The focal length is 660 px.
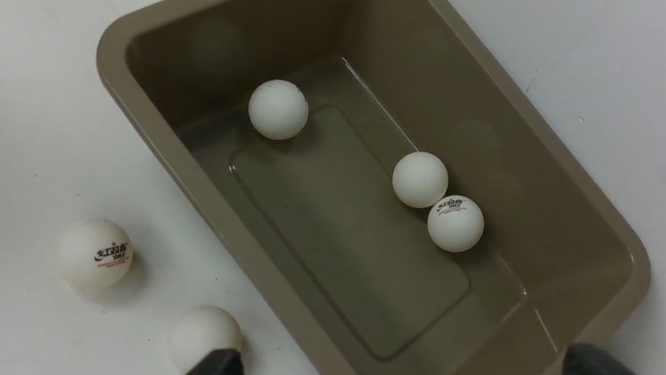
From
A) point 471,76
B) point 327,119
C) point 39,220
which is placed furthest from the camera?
point 327,119

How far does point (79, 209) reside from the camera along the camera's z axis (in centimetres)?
41.6

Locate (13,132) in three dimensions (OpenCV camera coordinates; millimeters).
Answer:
(-193, -33, 424)

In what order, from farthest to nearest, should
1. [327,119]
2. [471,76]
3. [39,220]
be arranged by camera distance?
[327,119], [471,76], [39,220]

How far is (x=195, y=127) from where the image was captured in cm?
46.1

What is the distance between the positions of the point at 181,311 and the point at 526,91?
0.27 meters

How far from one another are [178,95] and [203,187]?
10.9cm

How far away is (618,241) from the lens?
0.42 metres

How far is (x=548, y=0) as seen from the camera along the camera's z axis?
41.1cm

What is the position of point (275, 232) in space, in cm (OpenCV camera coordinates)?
(-3.8, 3.0, 44.6)

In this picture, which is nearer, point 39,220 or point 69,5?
point 39,220

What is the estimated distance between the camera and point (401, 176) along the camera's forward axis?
46.9 cm

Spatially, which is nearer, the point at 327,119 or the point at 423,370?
the point at 423,370

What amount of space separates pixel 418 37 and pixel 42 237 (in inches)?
10.78

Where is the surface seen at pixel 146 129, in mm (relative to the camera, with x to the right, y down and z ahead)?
(-95, -29, 351)

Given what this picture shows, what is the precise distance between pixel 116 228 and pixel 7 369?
3.63 inches

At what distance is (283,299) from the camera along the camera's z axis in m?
0.33

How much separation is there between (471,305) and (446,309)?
20 mm

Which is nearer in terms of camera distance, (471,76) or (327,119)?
(471,76)

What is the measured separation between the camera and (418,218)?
19.13 inches

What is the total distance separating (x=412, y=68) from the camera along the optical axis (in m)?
0.48

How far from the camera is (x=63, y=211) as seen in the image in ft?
1.35

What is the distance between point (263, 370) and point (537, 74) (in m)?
0.26
